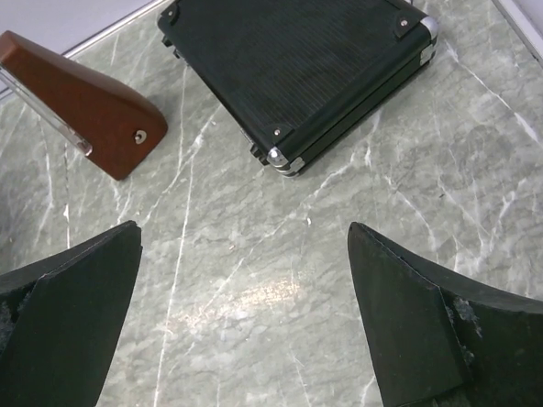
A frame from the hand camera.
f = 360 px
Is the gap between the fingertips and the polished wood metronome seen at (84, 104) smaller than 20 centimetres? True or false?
false
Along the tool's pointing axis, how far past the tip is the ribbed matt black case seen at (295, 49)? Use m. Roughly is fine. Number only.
0.27
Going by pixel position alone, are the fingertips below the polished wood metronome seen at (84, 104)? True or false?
true
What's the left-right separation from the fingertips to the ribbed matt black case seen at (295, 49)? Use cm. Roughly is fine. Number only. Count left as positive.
-4
